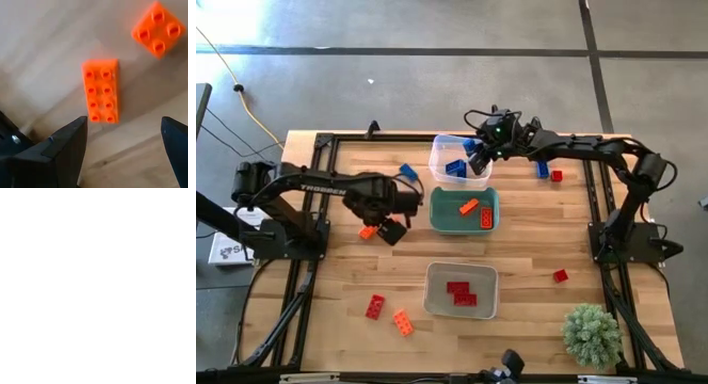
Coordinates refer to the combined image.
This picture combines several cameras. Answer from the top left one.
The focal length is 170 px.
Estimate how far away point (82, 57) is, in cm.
17.4
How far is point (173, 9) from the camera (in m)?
0.141
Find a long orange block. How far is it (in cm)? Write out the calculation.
Position in the image: (101, 90)
Opposite edges: (100, 60), (101, 122)
Span in pixels = sqrt((101 - 100)^2 + (122 - 60)^2) = 62 px
True span ≈ 6.6 cm
Distance = focal length * true span / span in pixels = 170 * 6.6 / 62 = 18.1 cm
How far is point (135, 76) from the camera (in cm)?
17.3
